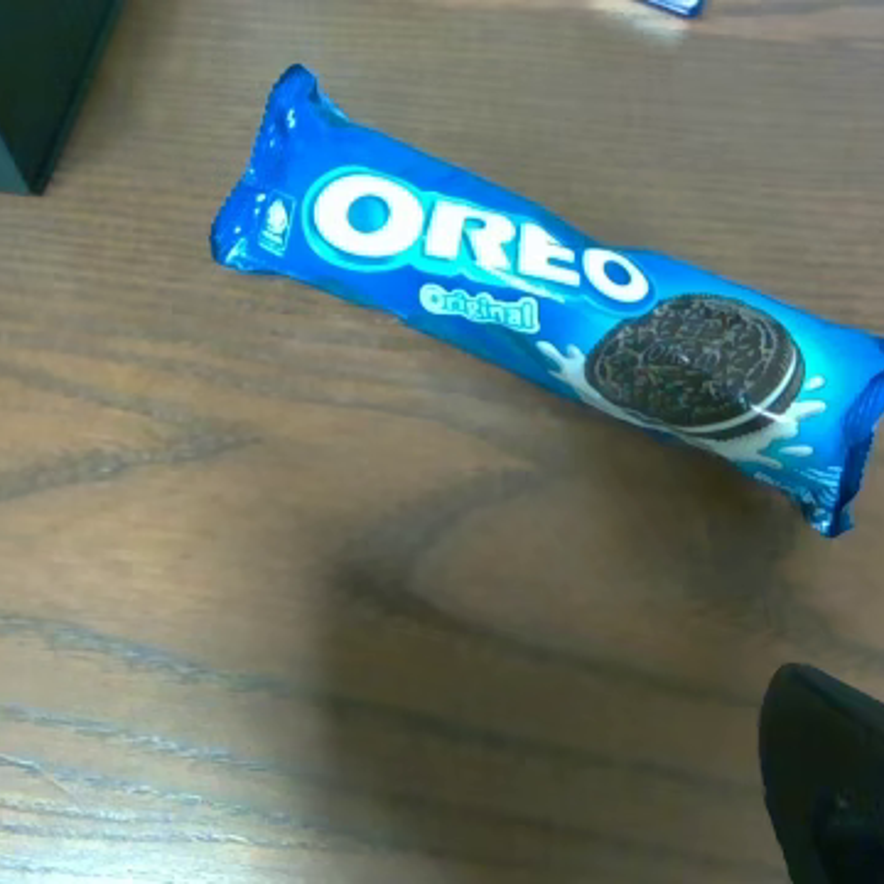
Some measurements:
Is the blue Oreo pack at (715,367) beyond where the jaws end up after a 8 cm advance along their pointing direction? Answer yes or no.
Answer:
Yes
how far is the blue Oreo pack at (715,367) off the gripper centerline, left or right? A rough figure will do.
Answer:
Right 0.08 m
